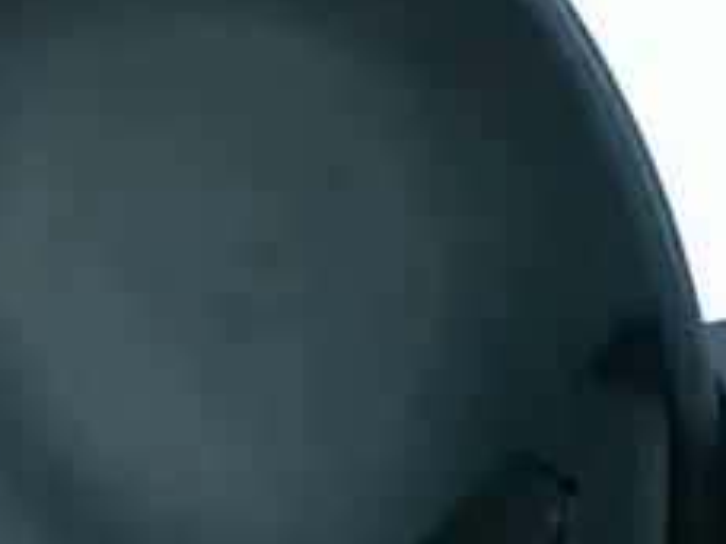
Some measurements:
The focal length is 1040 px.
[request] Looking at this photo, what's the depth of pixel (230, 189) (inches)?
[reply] 6in
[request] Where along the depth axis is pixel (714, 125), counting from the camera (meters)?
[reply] 0.26m
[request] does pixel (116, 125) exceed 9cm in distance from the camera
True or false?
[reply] true
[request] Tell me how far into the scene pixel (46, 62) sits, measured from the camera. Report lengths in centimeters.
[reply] 14cm
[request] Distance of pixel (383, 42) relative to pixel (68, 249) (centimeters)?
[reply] 6cm
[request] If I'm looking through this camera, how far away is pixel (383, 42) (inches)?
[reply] 5in
